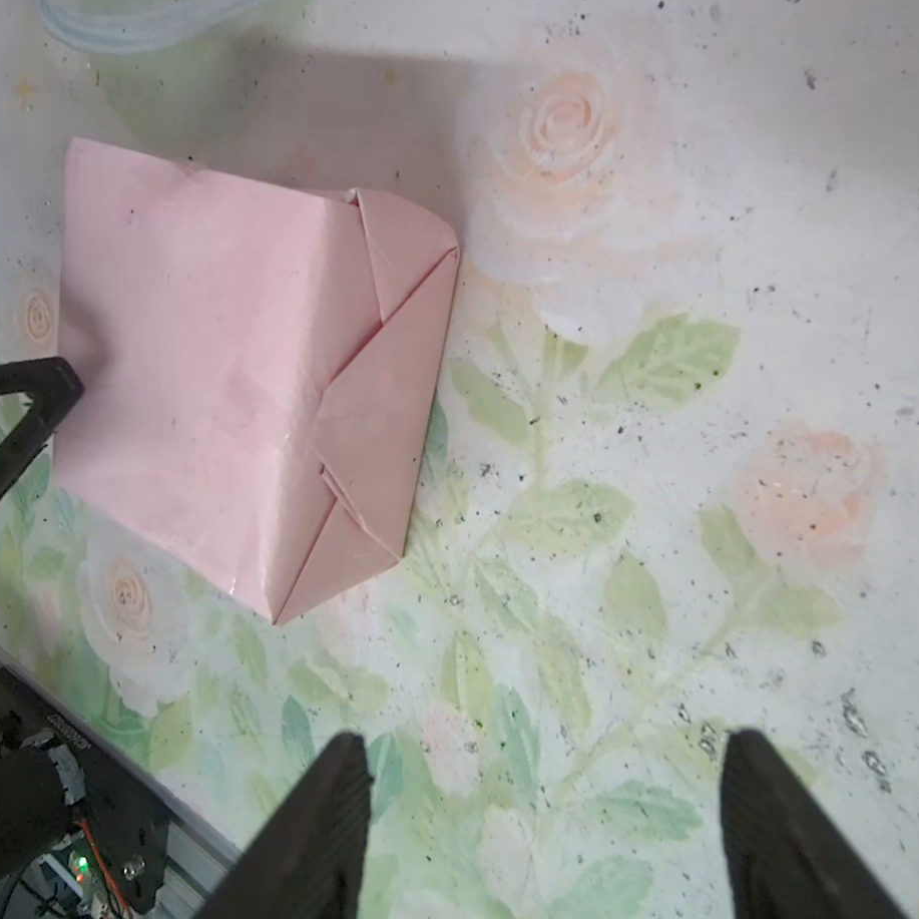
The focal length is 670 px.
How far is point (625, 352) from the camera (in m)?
0.249
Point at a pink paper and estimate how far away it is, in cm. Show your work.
Location: (254, 302)
Opposite edges: (199, 573), (267, 185)
Size in the image = √((267 - 199)² + (573 - 185)²) = 394 px
True size ≈ 13.4 cm
Distance = focal length × true size / size in the image = 670 × 13.4 / 394 = 22.8 cm
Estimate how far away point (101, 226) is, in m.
0.258
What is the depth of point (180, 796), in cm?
40.0
